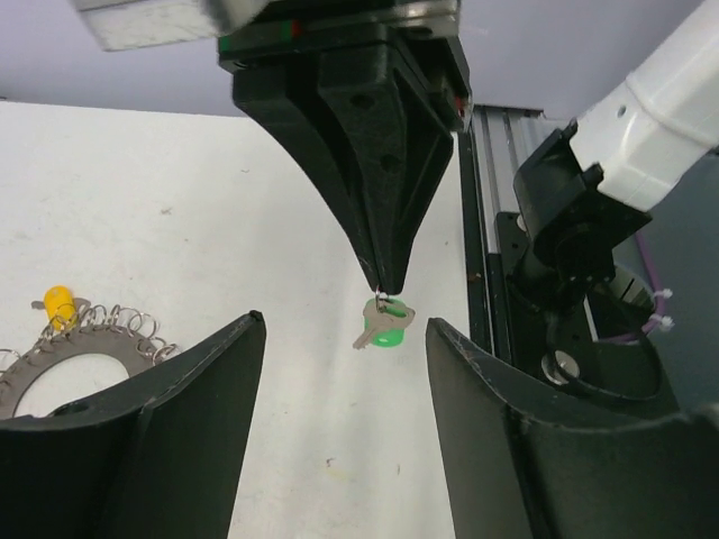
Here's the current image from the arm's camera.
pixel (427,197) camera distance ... 21 centimeters.
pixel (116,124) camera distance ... 57 centimeters.
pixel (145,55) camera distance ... 59 centimeters.
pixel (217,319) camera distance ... 39 centimeters.
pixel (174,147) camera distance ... 54 centimeters.
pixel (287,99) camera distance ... 14 centimeters.
